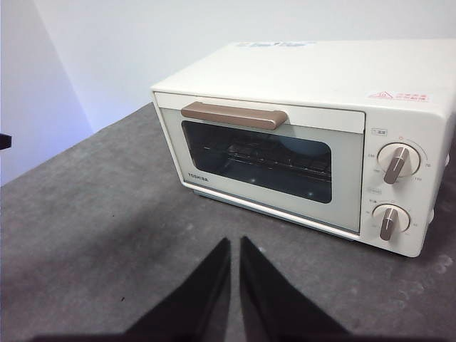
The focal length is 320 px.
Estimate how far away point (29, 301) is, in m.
0.431
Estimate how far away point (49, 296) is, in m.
0.432
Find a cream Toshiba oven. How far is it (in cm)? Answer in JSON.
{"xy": [322, 135], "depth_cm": 33.6}
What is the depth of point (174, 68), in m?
0.975
